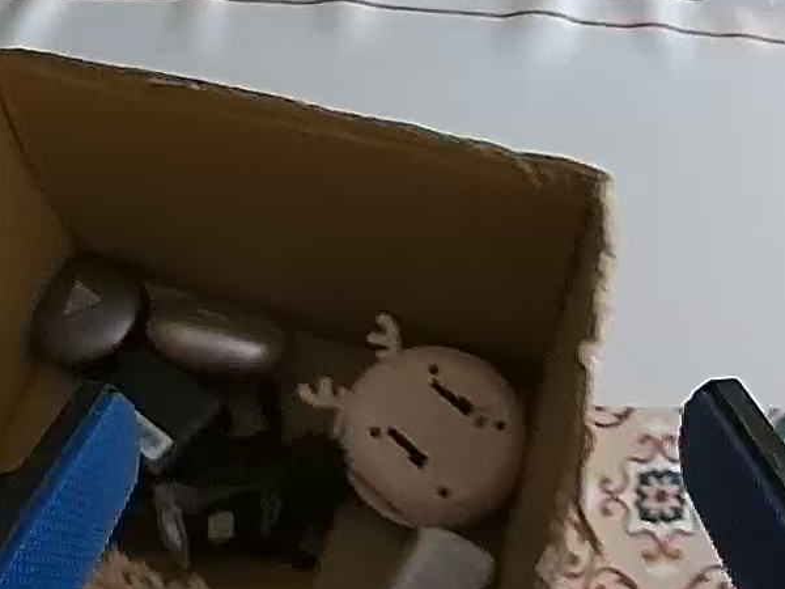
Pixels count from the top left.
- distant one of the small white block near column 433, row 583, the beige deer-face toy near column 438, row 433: the beige deer-face toy
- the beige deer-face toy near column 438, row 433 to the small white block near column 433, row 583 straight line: 6 centimetres
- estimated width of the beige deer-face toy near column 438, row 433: 7 centimetres
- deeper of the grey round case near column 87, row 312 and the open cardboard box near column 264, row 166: the grey round case
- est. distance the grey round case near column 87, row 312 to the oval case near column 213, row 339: 6 centimetres
